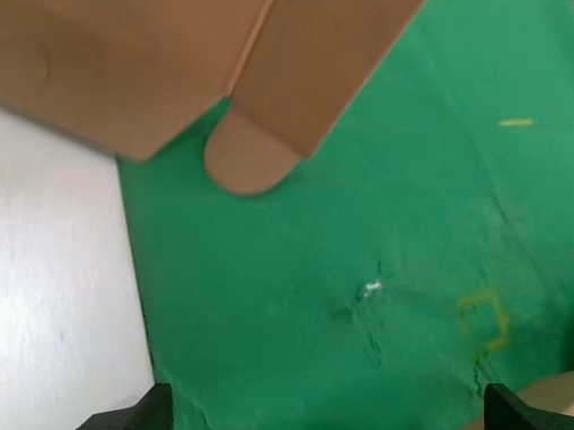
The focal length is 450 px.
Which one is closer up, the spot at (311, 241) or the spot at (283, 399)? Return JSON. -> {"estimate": "spot at (283, 399)"}
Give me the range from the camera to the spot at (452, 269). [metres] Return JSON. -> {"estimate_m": 0.276}
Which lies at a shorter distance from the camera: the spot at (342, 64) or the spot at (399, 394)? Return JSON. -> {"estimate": "spot at (342, 64)"}
